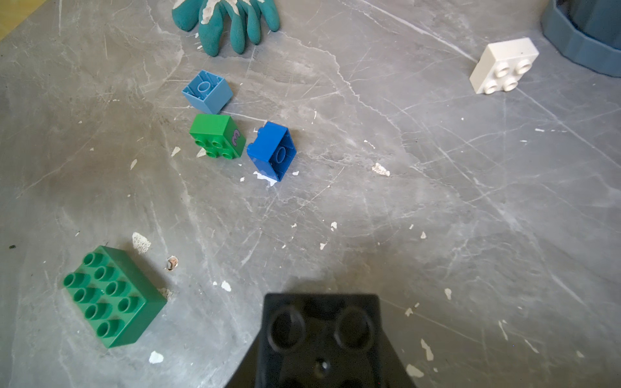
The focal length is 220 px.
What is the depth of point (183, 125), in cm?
22.8
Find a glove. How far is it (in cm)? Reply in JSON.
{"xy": [237, 36], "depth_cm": 24.8}
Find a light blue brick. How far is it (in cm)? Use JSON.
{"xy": [207, 90], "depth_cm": 21.5}
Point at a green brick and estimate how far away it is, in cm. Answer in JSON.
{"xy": [216, 139], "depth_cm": 18.0}
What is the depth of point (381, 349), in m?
0.068
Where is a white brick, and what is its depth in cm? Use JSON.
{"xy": [504, 65], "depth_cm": 17.7}
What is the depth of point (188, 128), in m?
0.226
